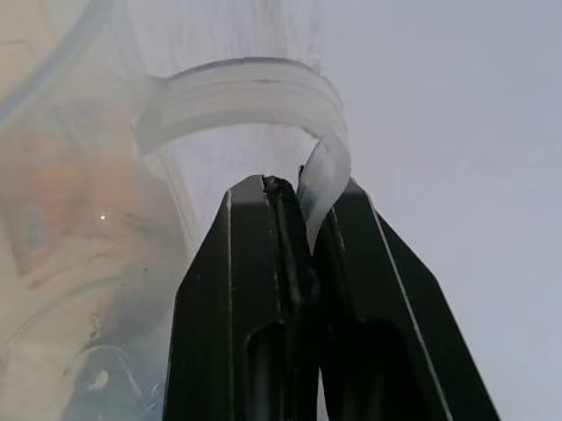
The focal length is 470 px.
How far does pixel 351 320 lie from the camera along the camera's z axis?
6.1cm

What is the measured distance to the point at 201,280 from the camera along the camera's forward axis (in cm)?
6.3

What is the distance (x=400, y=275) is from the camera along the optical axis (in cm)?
6.6

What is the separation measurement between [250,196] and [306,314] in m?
0.021

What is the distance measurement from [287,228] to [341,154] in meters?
0.016

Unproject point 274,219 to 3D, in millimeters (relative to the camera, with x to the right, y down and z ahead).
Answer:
(-1, 1, 71)

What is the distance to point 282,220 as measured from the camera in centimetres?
7.2

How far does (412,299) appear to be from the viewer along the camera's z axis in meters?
0.064

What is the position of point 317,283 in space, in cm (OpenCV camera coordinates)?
(0.5, 1.0, 6.6)

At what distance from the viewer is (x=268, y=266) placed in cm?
6.4

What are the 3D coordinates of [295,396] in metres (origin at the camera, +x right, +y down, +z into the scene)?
(0.002, 0.026, 0.067)

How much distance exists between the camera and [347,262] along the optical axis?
6.5 cm

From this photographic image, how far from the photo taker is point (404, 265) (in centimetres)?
6.8

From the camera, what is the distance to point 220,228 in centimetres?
6.9
